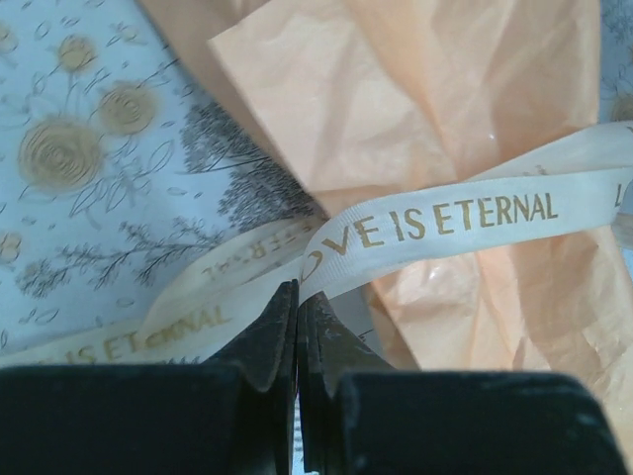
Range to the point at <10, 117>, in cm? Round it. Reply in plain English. The camera is separated from the point at <10, 117> by 21 centimeters.
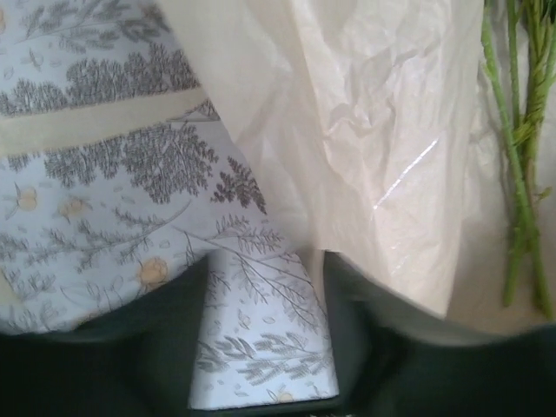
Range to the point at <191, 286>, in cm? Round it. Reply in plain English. The camera is separated from the point at <191, 286> by 10 centimeters.
